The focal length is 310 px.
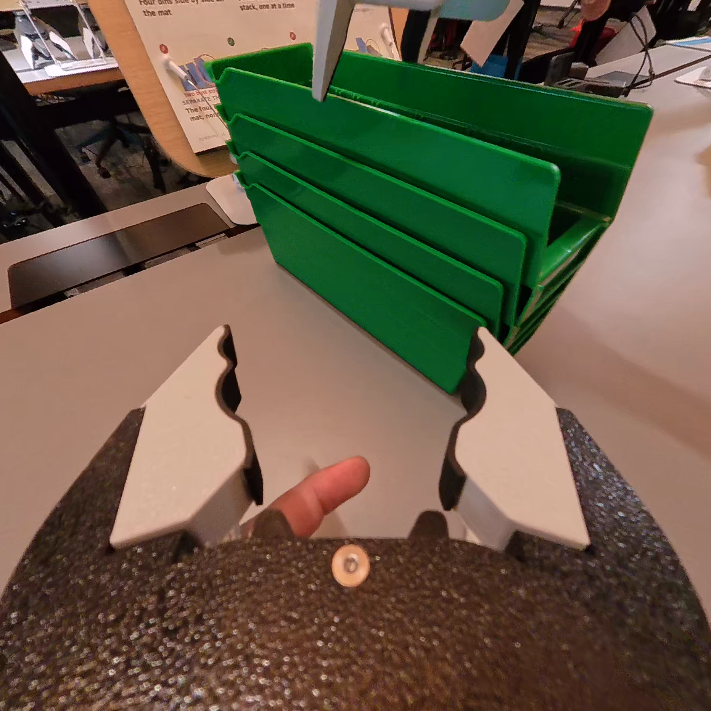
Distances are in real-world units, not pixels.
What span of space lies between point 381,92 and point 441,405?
256 millimetres

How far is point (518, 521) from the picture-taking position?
0.060 metres

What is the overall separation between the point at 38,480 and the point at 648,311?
21.92 inches

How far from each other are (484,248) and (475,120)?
12.0 centimetres

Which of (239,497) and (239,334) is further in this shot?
(239,334)

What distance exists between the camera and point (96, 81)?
3.386ft

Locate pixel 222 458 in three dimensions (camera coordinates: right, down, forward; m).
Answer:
(-0.031, 0.024, 0.072)

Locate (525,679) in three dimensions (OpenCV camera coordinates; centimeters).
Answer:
(2.2, 4.1, 4.0)

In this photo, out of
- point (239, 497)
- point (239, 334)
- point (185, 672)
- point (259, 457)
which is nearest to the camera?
point (185, 672)

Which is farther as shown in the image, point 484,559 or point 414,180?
point 414,180

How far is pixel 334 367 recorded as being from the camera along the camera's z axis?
282mm

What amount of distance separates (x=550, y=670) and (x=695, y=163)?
0.820 metres

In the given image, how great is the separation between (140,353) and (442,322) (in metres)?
0.280

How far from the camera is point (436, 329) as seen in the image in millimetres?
215

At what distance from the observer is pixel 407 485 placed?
0.718 feet

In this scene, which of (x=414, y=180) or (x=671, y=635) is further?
(x=414, y=180)

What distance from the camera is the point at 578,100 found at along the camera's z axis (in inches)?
6.59

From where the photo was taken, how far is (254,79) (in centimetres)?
20.6

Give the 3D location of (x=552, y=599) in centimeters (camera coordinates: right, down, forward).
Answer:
(3.0, 3.7, 4.7)

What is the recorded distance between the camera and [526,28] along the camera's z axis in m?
2.566

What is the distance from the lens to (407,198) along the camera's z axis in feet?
0.549

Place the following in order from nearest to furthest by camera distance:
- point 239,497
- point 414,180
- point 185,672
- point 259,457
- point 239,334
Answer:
point 185,672 → point 239,497 → point 414,180 → point 259,457 → point 239,334

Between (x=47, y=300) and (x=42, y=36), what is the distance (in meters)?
1.440
